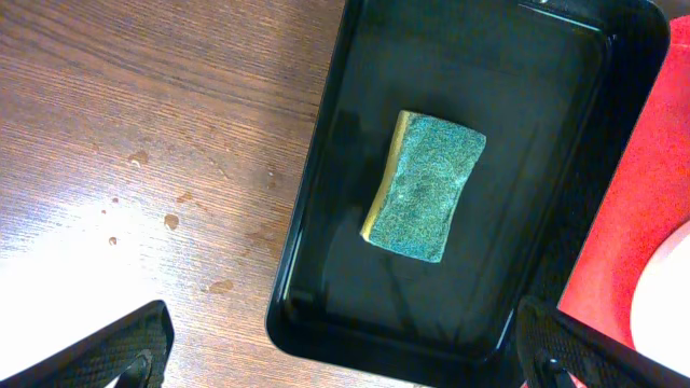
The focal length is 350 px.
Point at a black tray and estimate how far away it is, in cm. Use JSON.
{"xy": [533, 71], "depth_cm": 24.4}
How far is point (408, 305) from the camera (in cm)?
27.7
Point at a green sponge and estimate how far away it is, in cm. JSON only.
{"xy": [437, 147], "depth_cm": 22.9}
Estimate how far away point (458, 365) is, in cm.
27.9
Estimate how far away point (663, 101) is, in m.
0.25
